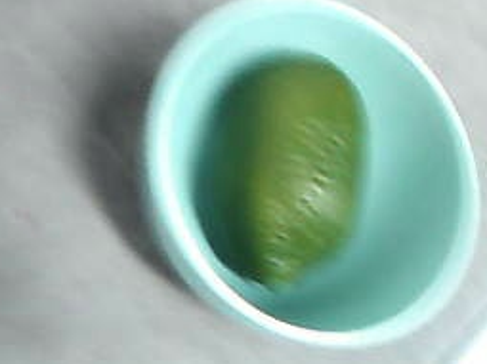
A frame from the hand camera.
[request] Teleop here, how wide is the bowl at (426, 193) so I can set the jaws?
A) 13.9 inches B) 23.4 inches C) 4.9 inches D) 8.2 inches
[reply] C) 4.9 inches
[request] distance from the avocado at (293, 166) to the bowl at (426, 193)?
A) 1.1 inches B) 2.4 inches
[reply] B) 2.4 inches
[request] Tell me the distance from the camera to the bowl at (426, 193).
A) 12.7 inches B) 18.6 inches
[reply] A) 12.7 inches
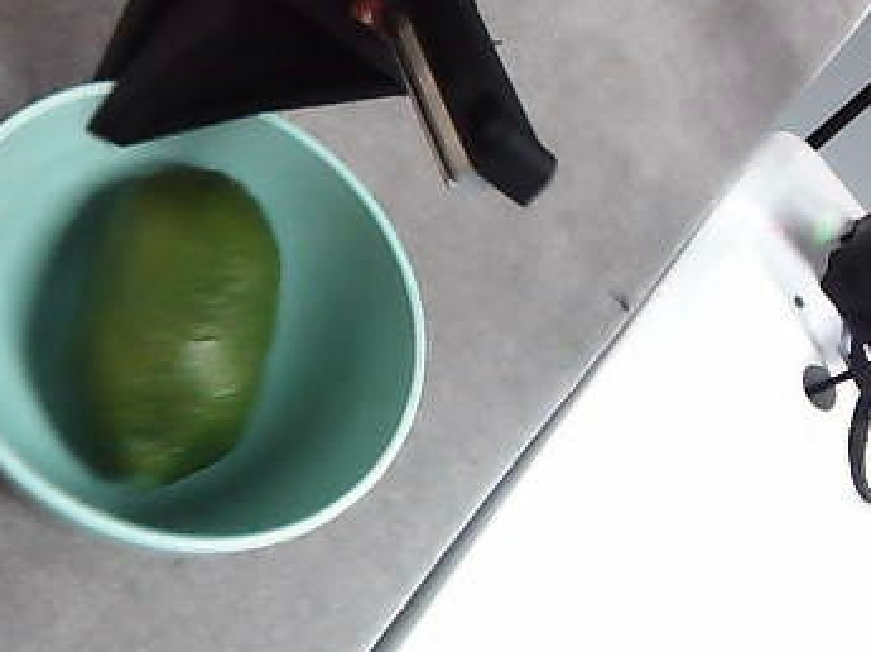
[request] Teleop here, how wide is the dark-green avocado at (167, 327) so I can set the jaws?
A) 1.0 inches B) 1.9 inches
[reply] B) 1.9 inches
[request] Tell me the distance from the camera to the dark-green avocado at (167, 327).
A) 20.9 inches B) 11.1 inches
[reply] B) 11.1 inches
